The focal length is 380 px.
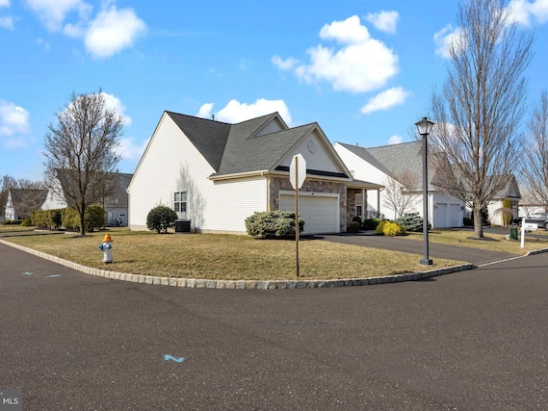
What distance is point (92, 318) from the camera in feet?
18.6

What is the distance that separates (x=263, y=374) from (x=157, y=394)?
3.35ft

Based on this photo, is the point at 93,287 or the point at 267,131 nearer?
the point at 93,287

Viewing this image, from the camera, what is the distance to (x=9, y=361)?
12.9ft

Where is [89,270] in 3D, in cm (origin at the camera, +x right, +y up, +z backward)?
(-486, -172, -978)

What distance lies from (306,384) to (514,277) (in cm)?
899

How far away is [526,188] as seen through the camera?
40.0 metres

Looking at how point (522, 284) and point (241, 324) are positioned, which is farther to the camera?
point (522, 284)

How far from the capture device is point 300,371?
3857mm

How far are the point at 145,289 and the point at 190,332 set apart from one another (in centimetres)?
323

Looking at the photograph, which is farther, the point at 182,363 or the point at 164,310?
the point at 164,310

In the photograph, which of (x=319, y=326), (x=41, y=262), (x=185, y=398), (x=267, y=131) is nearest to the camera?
(x=185, y=398)

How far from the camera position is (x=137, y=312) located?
6012 mm

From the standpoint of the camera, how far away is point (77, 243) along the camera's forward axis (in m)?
17.2

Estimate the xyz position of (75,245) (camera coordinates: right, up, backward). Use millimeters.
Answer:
(-8410, -1713, -15744)

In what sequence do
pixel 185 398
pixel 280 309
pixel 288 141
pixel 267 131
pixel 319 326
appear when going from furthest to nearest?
pixel 267 131 > pixel 288 141 > pixel 280 309 > pixel 319 326 > pixel 185 398

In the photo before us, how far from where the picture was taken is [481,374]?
386 cm

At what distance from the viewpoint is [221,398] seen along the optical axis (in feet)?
10.6

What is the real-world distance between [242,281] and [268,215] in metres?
9.51

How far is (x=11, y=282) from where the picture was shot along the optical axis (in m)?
8.49

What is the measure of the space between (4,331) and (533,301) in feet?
28.6

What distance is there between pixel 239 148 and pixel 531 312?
18.9m

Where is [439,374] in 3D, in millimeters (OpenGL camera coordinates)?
(1662, -1703, -3836)
